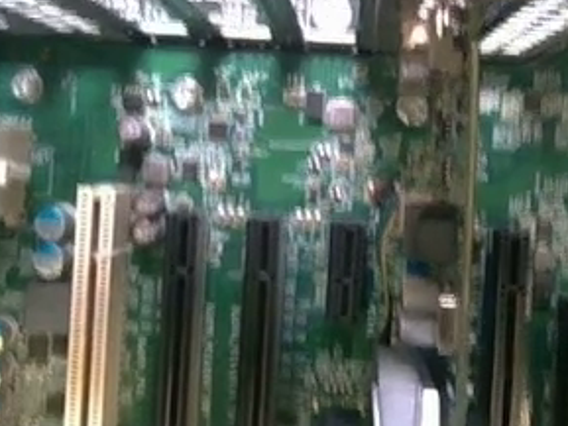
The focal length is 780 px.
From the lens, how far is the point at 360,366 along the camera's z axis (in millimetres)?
204

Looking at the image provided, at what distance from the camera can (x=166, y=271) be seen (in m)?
0.20

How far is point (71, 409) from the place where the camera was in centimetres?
19.7

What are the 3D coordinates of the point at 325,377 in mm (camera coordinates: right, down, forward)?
(11, 42, 205)

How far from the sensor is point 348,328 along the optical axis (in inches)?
8.02

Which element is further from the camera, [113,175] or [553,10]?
[113,175]

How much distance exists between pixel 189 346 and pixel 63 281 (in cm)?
3.6

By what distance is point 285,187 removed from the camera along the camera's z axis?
0.20m

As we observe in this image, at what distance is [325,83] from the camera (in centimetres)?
20.0

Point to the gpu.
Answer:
[427, 248]

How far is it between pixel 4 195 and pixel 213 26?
6.6 centimetres

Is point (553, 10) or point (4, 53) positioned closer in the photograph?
point (553, 10)

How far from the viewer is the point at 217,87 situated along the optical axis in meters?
0.20

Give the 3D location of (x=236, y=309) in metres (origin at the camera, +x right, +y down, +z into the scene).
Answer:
(-0.012, 0.024, 0.205)

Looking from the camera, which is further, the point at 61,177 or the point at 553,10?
the point at 61,177

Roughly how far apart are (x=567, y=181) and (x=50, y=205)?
0.13 metres

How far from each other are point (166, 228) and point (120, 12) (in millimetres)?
56

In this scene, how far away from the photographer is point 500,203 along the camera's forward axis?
19.8 centimetres
